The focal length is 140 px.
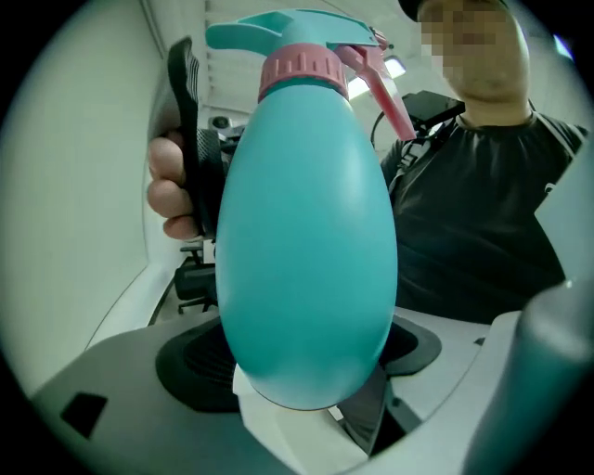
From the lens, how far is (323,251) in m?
0.075

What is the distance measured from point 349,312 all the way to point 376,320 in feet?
0.087

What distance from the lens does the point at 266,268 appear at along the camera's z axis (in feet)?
0.251

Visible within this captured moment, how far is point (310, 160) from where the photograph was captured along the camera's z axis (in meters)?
0.079

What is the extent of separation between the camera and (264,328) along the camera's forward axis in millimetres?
77

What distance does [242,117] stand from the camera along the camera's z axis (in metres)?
1.991

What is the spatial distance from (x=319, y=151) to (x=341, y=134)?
2.5cm

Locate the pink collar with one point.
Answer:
(303, 73)

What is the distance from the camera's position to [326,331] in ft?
0.241

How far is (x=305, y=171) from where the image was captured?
0.257ft

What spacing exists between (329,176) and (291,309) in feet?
0.263

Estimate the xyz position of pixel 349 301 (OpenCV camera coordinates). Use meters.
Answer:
(0.028, 0.037, 0.075)

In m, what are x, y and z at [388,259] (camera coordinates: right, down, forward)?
(0.059, 0.014, 0.085)

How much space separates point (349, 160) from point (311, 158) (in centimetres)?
2.5

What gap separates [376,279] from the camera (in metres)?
0.080
